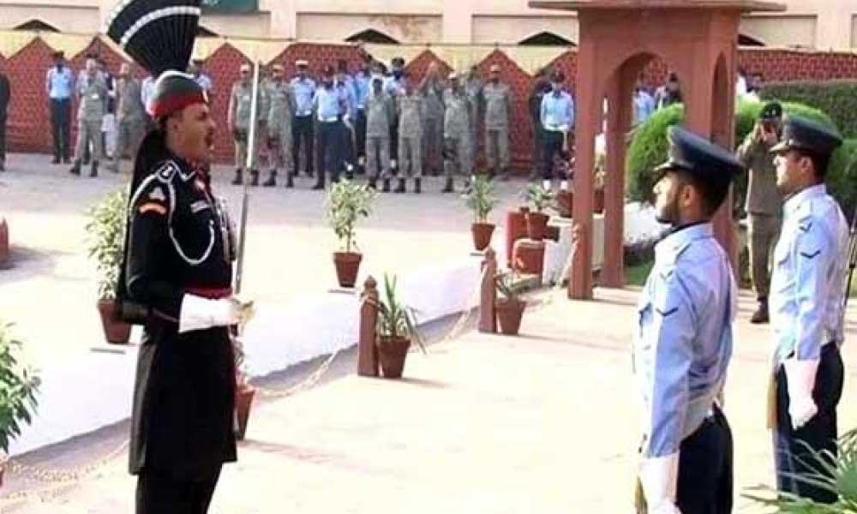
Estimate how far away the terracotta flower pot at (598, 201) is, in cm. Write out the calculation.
Opposite edges: (599, 186), (599, 213)
Real span ≈ 26.2 cm
Apparent span = 213 − 186 = 27 px
Focal length ≈ 1800 px
Depth = focal length × real span ÷ apparent span = 1800 × 26.2 ÷ 27 = 1746.7 cm
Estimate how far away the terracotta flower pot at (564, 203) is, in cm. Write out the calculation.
Opposite edges: (564, 189), (563, 217)
Real span ≈ 26.7 cm
Apparent span = √((564 − 563)² + (217 − 189)²) = 28 px
Depth = focal length × real span ÷ apparent span = 1800 × 26.7 ÷ 28 = 1716.4 cm
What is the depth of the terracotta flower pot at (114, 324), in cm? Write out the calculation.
Opposite edges: (110, 298), (121, 345)
Real span ≈ 27.8 cm
Apparent span = √((121 − 110)² + (345 − 298)²) = 48 px
Depth = focal length × real span ÷ apparent span = 1800 × 27.8 ÷ 48 = 1042.5 cm
